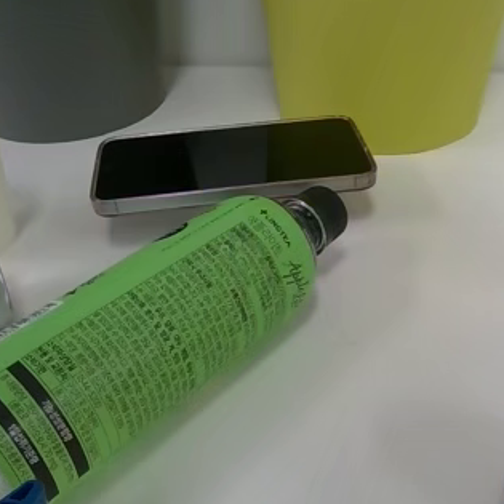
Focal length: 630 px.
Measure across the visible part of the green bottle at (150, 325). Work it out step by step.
Real size ≈ 5.9 cm
Edge pixels: (113, 267), (193, 393)
Apparent size = √((193 − 113)² + (393 − 267)²) = 149 px
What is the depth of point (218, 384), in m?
0.285
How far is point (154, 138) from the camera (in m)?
0.394
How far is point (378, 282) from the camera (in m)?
0.336
